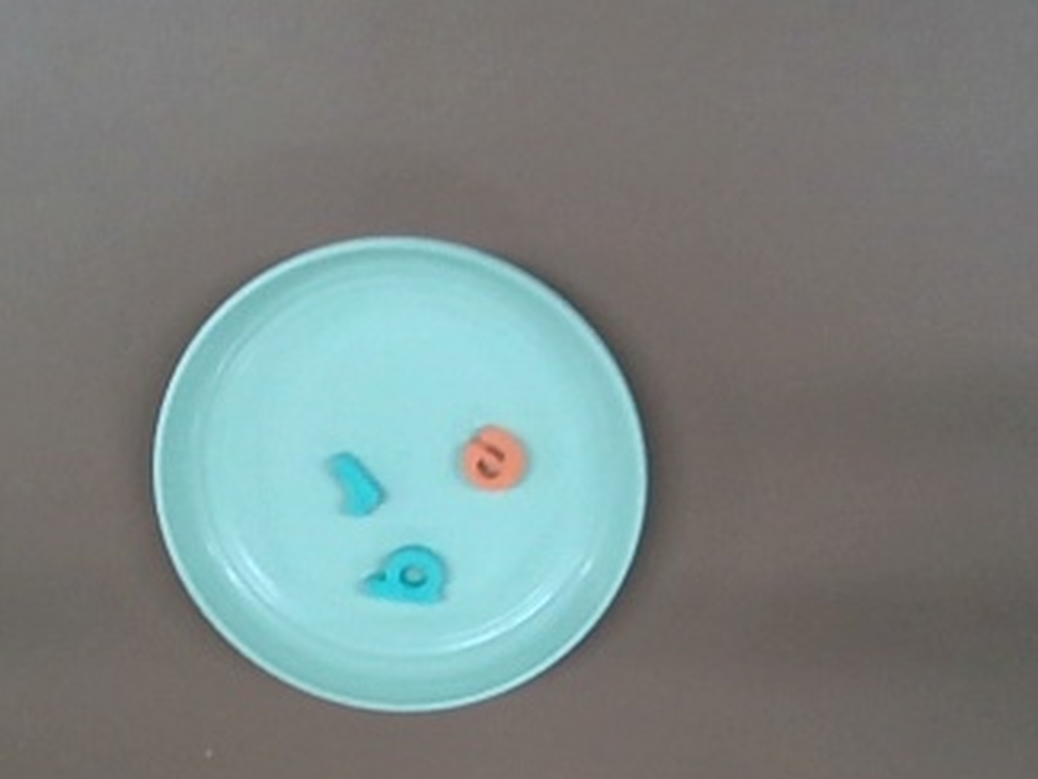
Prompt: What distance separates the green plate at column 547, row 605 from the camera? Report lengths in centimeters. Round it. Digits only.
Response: 53

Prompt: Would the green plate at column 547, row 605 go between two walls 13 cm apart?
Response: No.

